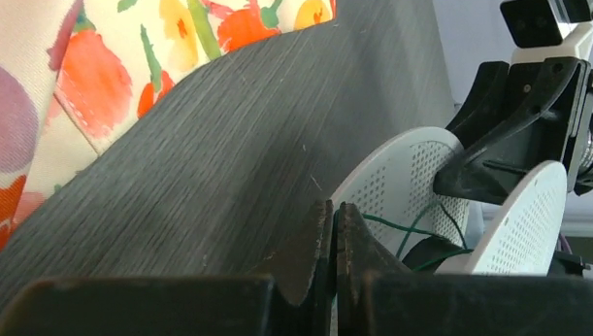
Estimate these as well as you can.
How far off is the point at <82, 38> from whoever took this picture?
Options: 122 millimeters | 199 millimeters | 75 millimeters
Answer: 122 millimeters
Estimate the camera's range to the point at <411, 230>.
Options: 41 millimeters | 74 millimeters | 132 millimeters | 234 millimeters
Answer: 234 millimeters
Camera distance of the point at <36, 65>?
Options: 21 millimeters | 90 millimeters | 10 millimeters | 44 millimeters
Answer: 90 millimeters
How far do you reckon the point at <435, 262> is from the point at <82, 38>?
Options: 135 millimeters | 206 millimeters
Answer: 206 millimeters
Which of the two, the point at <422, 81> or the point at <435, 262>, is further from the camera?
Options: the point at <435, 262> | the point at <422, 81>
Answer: the point at <422, 81>
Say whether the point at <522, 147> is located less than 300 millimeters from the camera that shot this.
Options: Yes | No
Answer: Yes
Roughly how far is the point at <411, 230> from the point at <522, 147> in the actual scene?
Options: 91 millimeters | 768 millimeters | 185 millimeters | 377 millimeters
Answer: 91 millimeters
